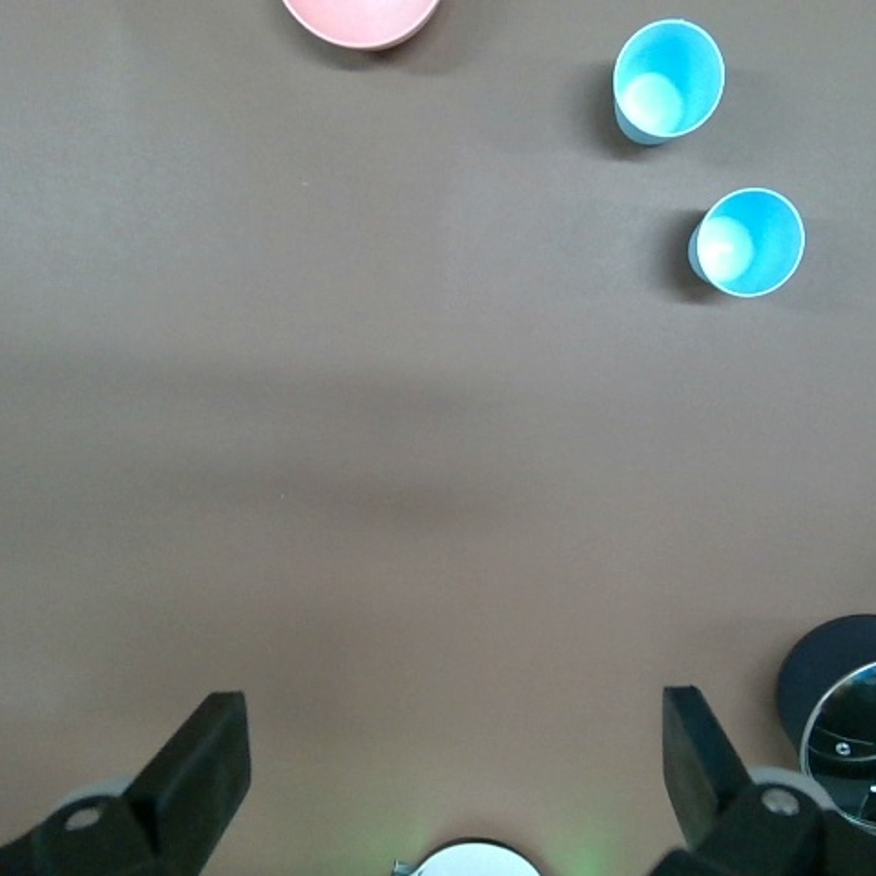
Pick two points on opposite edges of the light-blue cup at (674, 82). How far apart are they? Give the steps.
Real size ≈ 8.2 cm
Edges: (614, 82), (723, 82)
Apparent size = 723 - 614 = 109 px
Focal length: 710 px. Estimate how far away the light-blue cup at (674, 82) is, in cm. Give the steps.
Depth = focal length * real size / apparent size = 710 * 8.2 / 109 = 53.4 cm
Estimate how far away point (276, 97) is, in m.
0.588
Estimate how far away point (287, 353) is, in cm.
63.0
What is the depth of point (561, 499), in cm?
64.3
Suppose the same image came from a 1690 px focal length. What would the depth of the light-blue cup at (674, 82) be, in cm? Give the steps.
Depth = focal length * real size / apparent size = 1690 * 8.2 / 109 = 127.1 cm
